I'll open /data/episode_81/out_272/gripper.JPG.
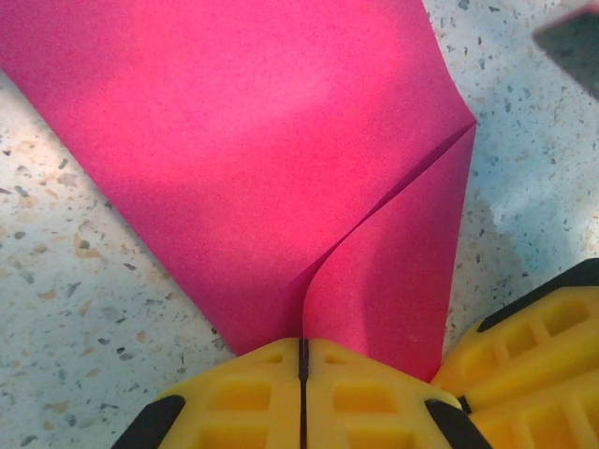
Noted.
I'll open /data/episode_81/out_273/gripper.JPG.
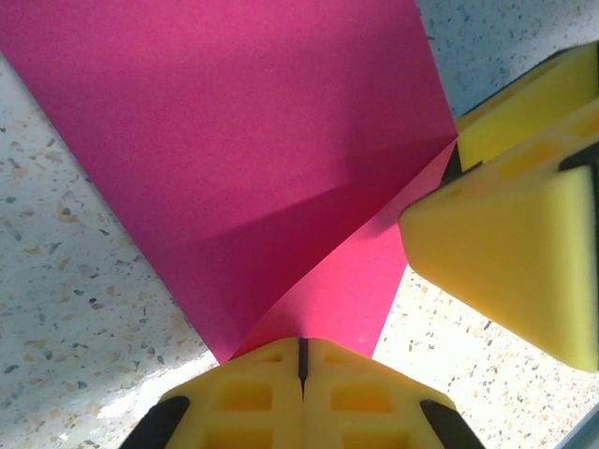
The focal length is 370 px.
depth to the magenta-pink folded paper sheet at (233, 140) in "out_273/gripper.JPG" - 10.2 cm
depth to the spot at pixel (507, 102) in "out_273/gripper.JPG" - 10.3 cm
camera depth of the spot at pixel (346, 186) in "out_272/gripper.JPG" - 9.7 cm
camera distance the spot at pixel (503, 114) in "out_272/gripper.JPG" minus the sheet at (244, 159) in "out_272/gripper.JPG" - 2.9 cm
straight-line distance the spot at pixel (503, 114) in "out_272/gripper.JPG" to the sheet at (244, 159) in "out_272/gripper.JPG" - 8.7 cm
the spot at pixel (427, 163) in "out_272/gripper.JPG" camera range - 10.6 cm
